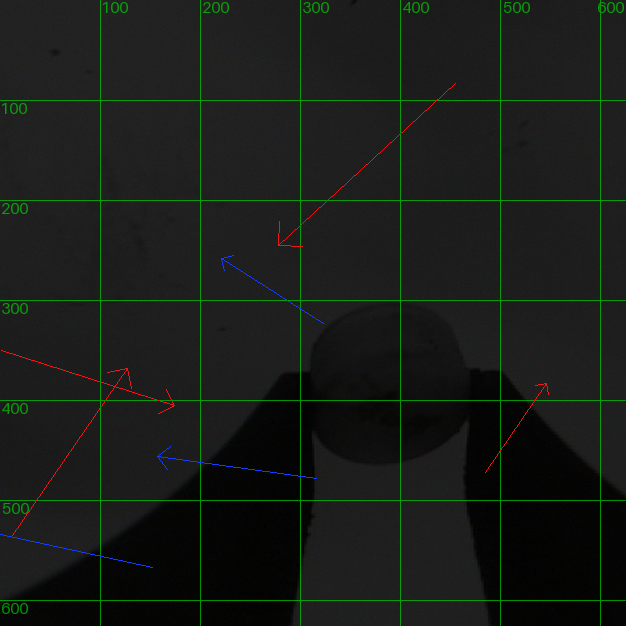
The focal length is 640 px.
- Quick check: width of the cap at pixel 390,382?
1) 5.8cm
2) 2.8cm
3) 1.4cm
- 2
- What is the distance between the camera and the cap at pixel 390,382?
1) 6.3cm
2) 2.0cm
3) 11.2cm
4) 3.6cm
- 3
